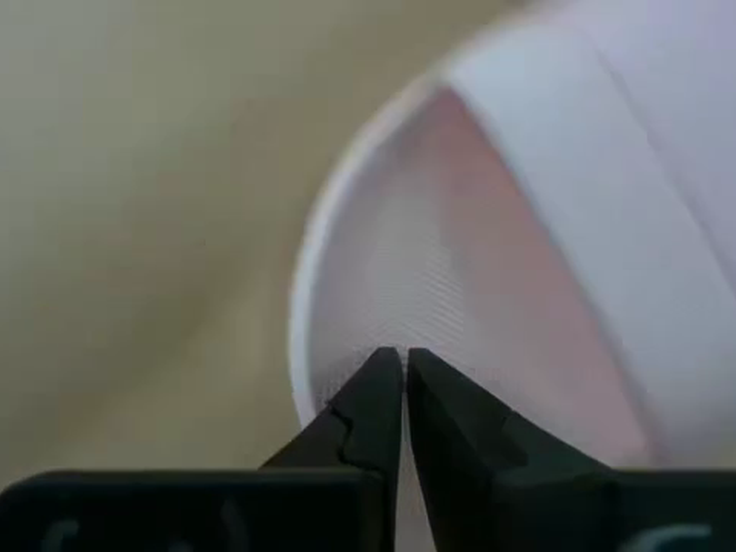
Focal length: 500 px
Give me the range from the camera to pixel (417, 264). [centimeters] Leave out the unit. 12.1
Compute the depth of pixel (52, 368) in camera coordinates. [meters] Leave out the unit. 0.096
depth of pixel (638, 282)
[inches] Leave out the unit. 4.6
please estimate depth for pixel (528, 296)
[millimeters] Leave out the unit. 122
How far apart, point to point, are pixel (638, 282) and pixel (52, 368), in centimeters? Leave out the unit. 12.8
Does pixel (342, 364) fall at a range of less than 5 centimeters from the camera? No.
